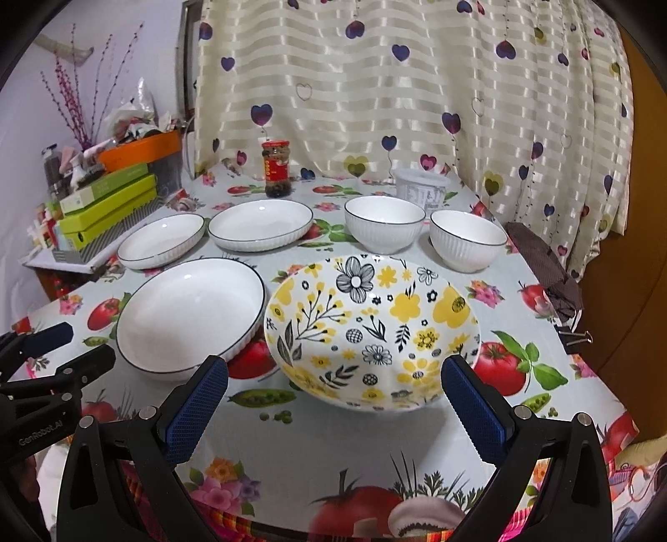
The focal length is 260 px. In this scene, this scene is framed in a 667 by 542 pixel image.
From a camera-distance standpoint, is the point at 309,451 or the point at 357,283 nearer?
the point at 309,451

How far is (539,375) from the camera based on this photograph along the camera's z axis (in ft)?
0.620

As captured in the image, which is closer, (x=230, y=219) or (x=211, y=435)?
(x=211, y=435)

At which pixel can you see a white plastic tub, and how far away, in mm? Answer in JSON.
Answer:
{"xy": [421, 187], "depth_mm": 420}

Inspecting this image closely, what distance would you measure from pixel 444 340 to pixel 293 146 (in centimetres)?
64.7

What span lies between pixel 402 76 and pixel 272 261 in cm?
58.7

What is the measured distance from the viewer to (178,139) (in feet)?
2.040

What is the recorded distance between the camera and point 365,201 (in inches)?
15.46

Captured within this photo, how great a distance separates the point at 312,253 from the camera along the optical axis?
36.7 cm

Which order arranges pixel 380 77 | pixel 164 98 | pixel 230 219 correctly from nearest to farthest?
pixel 230 219
pixel 380 77
pixel 164 98

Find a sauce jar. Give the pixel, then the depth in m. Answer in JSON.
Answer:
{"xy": [275, 167], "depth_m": 0.536}

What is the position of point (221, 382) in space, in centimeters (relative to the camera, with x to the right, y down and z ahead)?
(-4.7, 4.2, 9.5)

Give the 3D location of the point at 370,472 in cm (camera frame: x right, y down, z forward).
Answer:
(2.6, 13.0, 14.0)

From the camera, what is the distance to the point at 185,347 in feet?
0.721

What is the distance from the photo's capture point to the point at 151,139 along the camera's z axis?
50.6 centimetres

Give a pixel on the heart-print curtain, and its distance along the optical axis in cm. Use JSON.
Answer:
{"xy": [375, 84], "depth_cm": 51.0}

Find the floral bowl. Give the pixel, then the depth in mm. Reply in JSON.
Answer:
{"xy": [370, 329], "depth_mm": 241}

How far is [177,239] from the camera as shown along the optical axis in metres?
0.410

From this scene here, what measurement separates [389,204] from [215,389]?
0.379m

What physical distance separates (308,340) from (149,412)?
169 millimetres

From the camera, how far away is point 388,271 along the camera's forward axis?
26.7 centimetres
